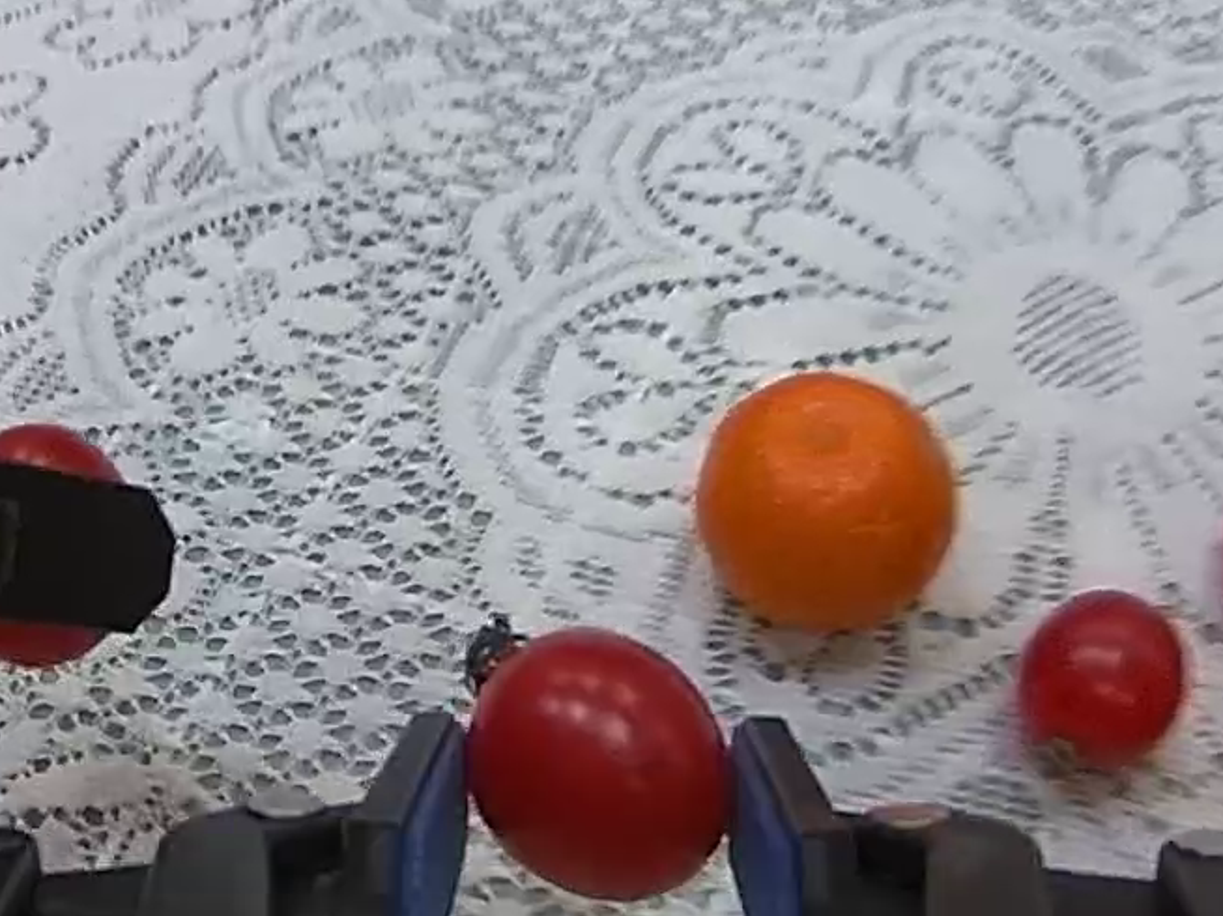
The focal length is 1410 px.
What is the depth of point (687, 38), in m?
0.368
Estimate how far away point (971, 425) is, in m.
0.273
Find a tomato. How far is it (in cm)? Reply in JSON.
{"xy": [597, 758], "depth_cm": 13.7}
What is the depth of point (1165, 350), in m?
0.286
